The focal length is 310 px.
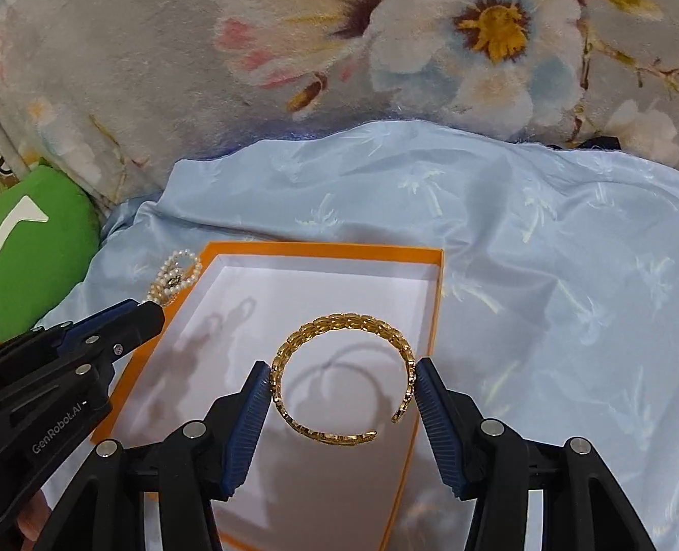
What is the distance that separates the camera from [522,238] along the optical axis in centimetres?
20.2

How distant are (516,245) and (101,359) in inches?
9.86

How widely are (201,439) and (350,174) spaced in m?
0.247

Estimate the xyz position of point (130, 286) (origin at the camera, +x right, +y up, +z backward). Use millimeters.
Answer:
(-241, -10, -306)

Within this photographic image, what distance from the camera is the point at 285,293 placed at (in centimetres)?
24.6

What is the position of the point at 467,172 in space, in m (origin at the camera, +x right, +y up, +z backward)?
(0.104, 0.085, -0.235)

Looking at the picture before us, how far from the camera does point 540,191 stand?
0.206 metres

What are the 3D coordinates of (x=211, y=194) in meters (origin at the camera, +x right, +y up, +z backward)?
(-0.139, 0.090, -0.316)

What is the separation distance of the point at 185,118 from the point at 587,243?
1.400 feet

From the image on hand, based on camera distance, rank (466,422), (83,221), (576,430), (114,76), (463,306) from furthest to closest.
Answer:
(83,221)
(114,76)
(463,306)
(576,430)
(466,422)

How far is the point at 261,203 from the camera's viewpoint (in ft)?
0.947

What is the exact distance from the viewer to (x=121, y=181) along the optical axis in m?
0.394

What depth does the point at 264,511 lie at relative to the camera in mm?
136

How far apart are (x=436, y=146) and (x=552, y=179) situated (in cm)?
10.7

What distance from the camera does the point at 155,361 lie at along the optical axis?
22.0 centimetres

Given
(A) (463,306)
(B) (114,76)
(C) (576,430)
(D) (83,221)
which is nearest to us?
(C) (576,430)

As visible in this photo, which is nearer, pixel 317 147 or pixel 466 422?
pixel 466 422

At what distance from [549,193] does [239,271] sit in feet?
0.896

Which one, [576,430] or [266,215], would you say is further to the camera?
[266,215]

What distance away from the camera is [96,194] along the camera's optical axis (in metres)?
0.412

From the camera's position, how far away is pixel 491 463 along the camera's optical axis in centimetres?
5.9

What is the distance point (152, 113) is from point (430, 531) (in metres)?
0.466

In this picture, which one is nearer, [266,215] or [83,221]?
[266,215]
